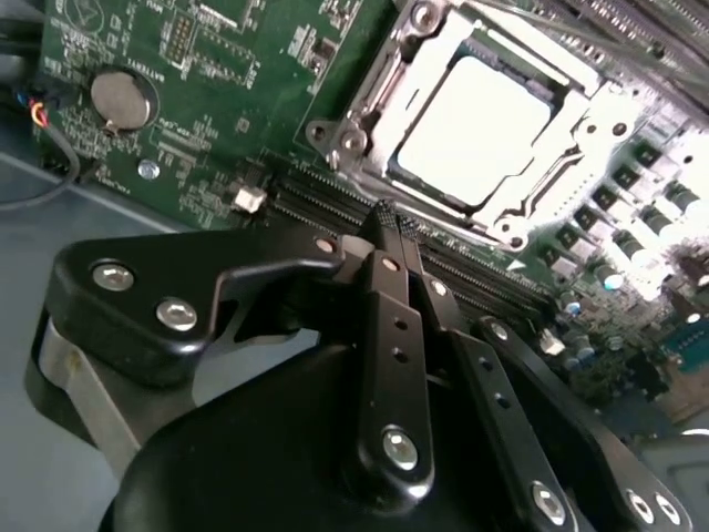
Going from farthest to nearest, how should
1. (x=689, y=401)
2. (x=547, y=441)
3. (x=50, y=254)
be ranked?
(x=689, y=401)
(x=50, y=254)
(x=547, y=441)

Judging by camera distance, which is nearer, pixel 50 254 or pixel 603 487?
pixel 603 487

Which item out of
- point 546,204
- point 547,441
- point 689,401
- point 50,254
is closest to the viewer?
point 547,441

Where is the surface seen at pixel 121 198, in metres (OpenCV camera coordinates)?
(-0.095, -0.027, 0.179)

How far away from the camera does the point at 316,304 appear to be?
0.359ft

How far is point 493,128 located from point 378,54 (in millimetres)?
46

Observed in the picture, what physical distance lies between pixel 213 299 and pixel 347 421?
0.03m

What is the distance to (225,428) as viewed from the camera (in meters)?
0.06

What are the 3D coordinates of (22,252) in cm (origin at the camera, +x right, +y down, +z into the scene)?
(-10.7, -0.4, 14.1)

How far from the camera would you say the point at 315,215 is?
0.590ft

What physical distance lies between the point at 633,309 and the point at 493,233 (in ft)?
0.28

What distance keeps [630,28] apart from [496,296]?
0.369ft

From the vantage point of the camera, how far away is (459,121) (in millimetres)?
150

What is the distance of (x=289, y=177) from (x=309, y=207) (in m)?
0.01

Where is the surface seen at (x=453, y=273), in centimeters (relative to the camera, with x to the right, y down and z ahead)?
(4.5, 0.4, 19.5)

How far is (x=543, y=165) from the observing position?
16.1 cm

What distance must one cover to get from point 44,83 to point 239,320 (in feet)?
0.39

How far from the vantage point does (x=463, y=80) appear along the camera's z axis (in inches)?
5.61

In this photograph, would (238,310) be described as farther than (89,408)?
Yes

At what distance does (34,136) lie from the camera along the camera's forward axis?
0.547 feet

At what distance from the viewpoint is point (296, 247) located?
0.11 metres

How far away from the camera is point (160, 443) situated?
56mm
